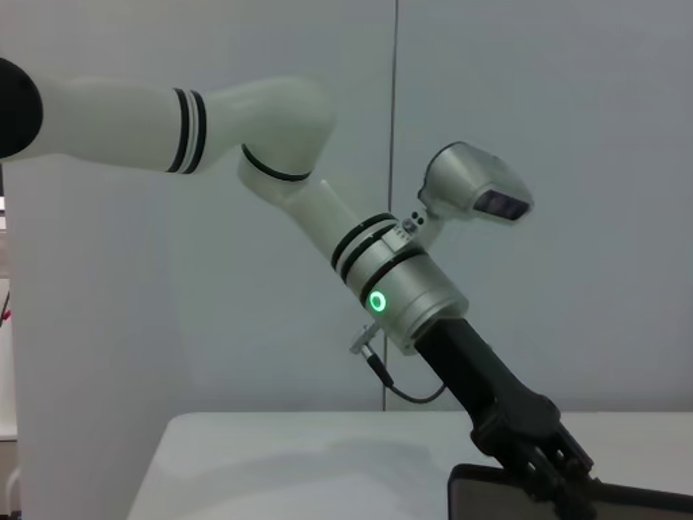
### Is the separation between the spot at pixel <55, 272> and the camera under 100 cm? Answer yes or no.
yes

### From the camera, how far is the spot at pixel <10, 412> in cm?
204 cm

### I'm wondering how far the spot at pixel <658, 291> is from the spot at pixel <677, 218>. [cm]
8 cm

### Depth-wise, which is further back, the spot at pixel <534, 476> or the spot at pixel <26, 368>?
the spot at pixel <26, 368>

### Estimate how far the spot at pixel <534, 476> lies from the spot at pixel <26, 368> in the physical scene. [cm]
55 cm

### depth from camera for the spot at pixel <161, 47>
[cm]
77 cm

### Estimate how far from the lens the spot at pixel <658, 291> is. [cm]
85 cm

